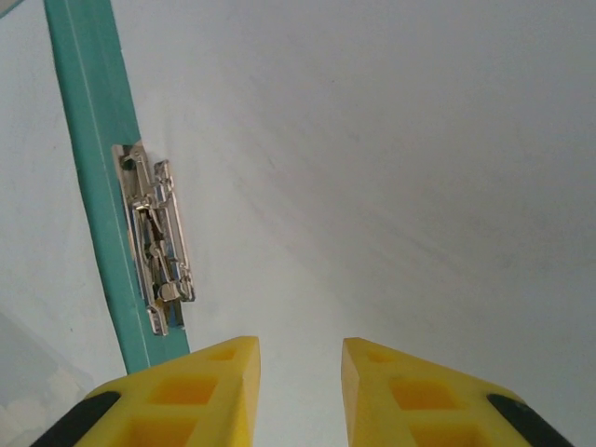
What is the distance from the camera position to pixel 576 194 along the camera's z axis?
0.110 metres

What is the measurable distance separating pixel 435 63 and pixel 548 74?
0.110 feet

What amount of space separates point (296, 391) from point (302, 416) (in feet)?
0.038

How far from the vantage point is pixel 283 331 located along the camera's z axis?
0.160m

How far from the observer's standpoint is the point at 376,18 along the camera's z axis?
0.427 ft

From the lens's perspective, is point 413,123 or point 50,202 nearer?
point 413,123

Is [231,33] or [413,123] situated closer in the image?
[413,123]

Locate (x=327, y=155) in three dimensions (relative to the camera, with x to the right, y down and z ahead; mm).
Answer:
(12, -27, 144)

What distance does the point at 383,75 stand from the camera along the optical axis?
0.431 ft

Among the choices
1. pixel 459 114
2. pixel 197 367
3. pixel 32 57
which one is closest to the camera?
pixel 197 367

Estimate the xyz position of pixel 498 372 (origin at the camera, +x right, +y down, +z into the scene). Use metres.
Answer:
(0.069, 0.051, 0.124)

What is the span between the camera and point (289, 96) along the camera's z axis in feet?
0.486

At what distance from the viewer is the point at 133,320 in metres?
0.202

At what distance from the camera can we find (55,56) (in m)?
0.210

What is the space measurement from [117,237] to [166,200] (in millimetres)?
44

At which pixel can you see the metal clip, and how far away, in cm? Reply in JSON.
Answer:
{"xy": [158, 242], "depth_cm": 18.4}

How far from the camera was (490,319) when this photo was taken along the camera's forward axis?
4.86 inches

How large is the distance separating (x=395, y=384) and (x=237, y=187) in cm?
11.4
